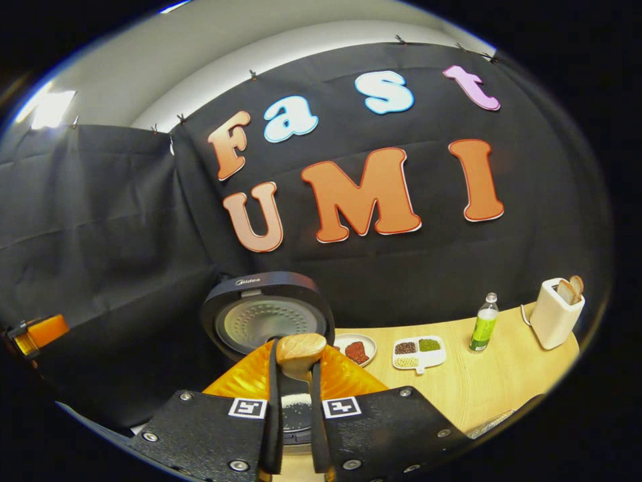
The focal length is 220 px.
**Question:** distance camera the spot at (318, 248)
[centimeters] Number only.
**Answer:** 80.3

**Question:** Can you tell if the spot at (273, 307) is more than 20 centimetres away from the camera? (Y/N)
**Answer:** Y

**Question:** Depth to the spot at (168, 128), please. [centimeters] Number only.
**Answer:** 93.6

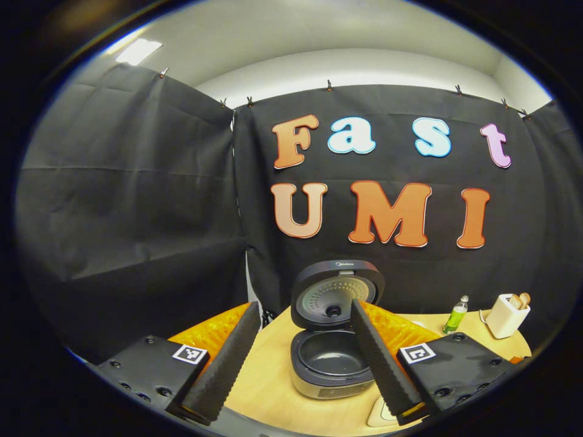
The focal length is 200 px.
**Question:** distance camera the spot at (211, 266)
[centimeters] Number only.
**Answer:** 91.9

**Question:** Can you tell if the spot at (228, 90) is more than 80 centimetres away from the camera? (Y/N)
**Answer:** Y

**Question:** Depth to the spot at (230, 218), please. [centimeters] Number only.
**Answer:** 111.7

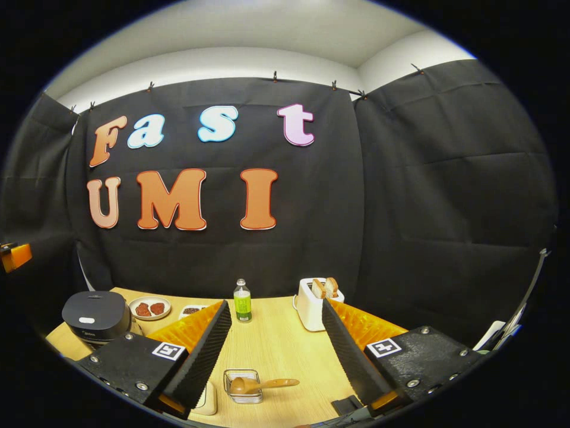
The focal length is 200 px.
**Question:** distance camera the spot at (393, 260)
[centimeters] Number only.
**Answer:** 79.3

**Question:** Can you tell if the spot at (358, 238) is more than 140 centimetres away from the camera? (Y/N)
**Answer:** N

**Question:** Depth to the spot at (341, 288), please. [centimeters] Number only.
**Answer:** 97.5

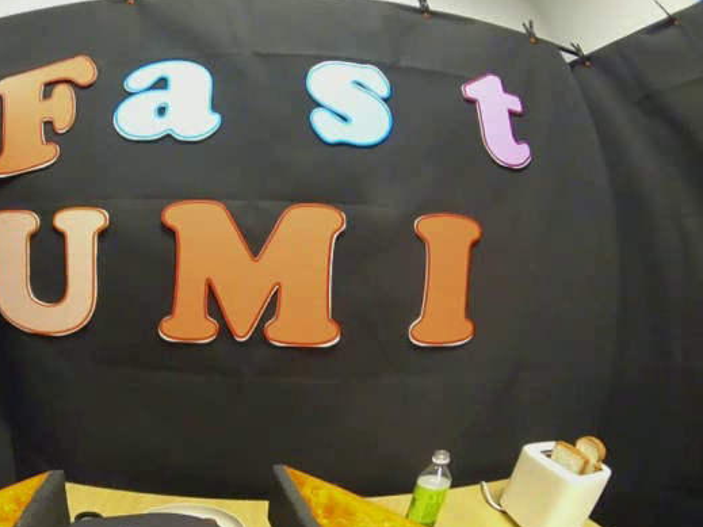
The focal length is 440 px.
**Question:** distance camera the spot at (305, 420)
[centimeters] Number only.
**Answer:** 85.9

**Question:** Can you tell if the spot at (198, 317) is more than 180 centimetres away from the camera? (Y/N)
**Answer:** N

**Question:** Depth to the spot at (206, 99), please. [centimeters] Number only.
**Answer:** 85.7

